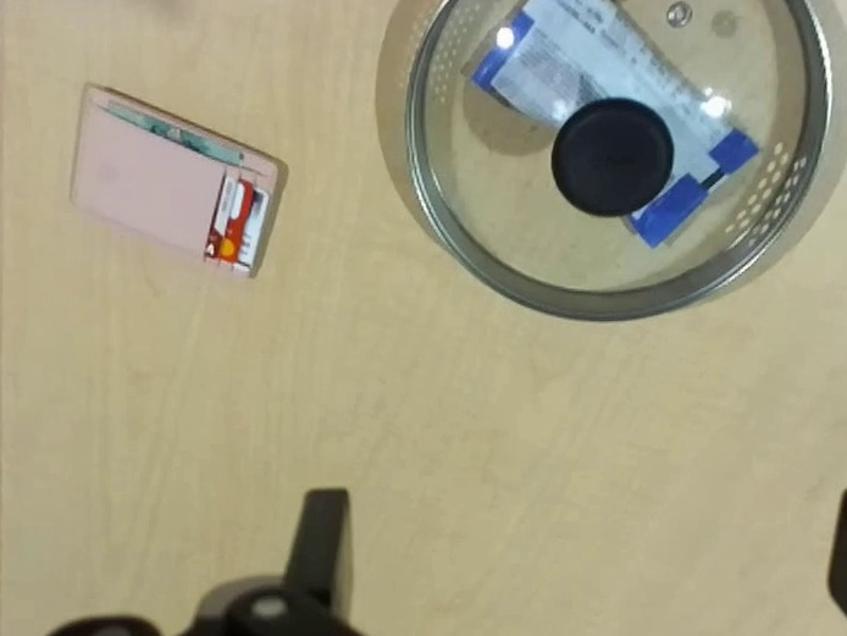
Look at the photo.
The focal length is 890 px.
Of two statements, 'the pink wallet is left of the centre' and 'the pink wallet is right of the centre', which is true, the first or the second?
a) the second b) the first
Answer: b
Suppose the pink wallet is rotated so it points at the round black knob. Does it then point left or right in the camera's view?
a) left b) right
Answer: b
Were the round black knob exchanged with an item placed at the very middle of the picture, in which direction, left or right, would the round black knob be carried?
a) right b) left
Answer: b
